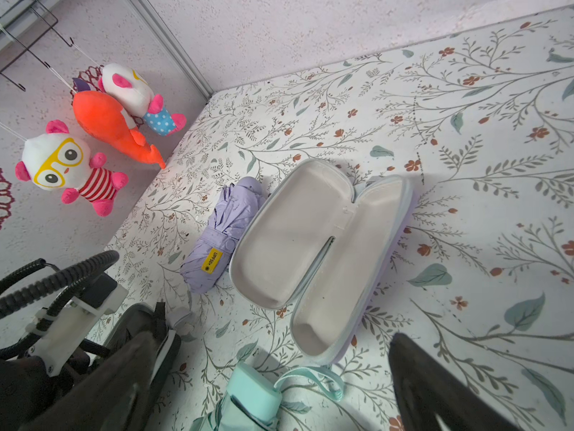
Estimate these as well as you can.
The lateral move that lines the hand up with the lilac umbrella located at (x=225, y=231) is 6.9 centimetres to the left.
Looking down the gripper's axis, the fingertips are behind the lilac umbrella located at (x=225, y=231) by 22.9 centimetres.
The forward offset of the open lilac sleeve located at (x=304, y=243) from the gripper's fingertips along the tool axis is 18.9 centimetres.
